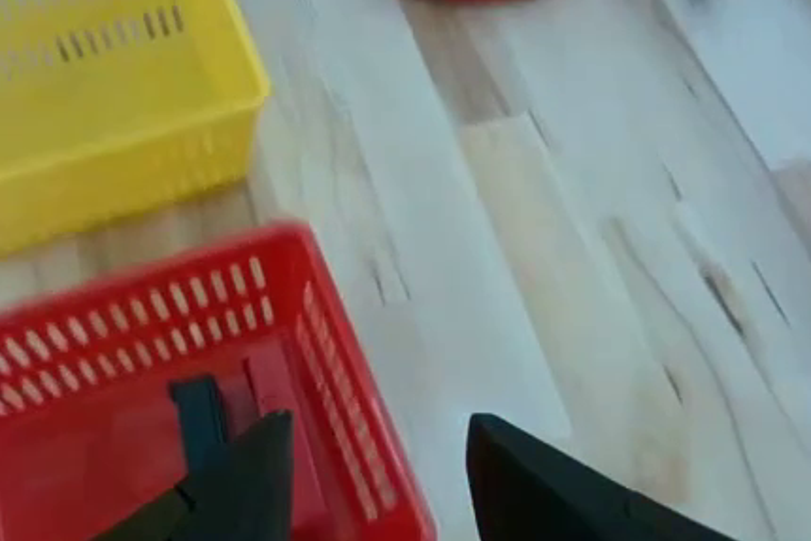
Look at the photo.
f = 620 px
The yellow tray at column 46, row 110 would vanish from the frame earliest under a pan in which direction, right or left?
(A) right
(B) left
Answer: (A) right
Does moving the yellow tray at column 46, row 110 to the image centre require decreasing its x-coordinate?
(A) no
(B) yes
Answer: (A) no
